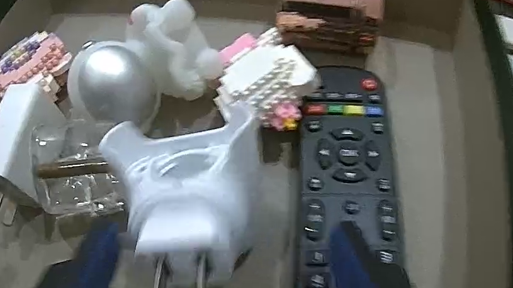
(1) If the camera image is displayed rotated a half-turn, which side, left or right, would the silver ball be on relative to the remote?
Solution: right
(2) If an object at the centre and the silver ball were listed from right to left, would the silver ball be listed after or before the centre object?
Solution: after
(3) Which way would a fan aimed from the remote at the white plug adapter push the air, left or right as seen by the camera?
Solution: left
